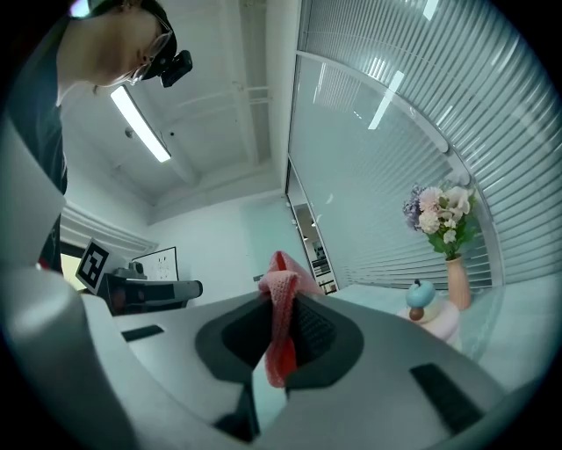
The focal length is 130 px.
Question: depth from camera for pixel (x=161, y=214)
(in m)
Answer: 2.26

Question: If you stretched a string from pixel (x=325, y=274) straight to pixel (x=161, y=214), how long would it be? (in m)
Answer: 3.74

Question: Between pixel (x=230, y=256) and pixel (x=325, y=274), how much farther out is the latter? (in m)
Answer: 0.52

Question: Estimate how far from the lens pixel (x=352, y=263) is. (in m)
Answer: 0.82

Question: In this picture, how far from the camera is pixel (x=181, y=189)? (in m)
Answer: 2.47

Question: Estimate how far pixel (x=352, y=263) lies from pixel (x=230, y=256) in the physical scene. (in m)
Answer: 1.83

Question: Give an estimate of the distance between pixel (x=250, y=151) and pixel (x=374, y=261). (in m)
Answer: 2.63

